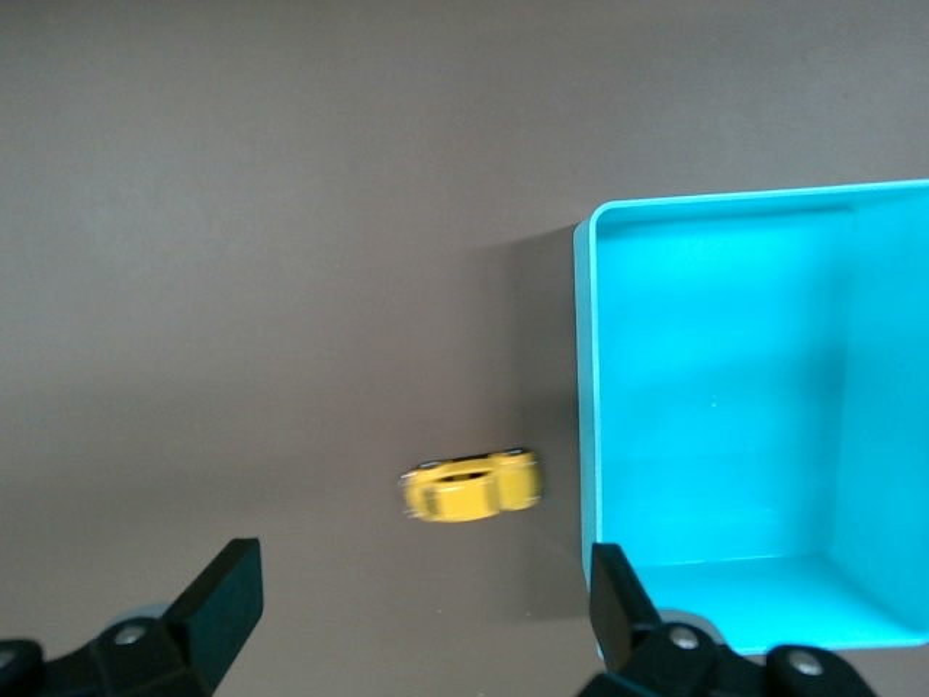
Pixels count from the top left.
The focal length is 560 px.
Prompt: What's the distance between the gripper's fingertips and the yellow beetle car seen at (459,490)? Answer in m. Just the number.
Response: 0.283

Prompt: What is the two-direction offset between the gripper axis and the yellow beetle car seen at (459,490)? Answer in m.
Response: 0.006 to the right / 0.082 down

